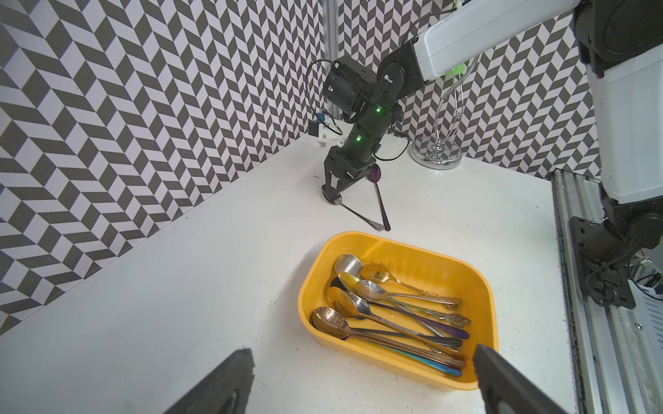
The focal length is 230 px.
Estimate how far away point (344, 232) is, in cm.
37.9
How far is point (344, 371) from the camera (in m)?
0.292
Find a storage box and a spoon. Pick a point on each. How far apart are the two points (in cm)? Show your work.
Storage box: at (438, 273), depth ≈ 35.6 cm
Spoon: at (351, 305), depth ≈ 33.3 cm
Gap across the image ≈ 14.0 cm
Depth gap = 35.6 − 33.3 = 2.3 cm
Total distance = √(gap across the image² + depth gap²) = √(14.0² + 2.3²) = 14.2 cm
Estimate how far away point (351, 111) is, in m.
0.416
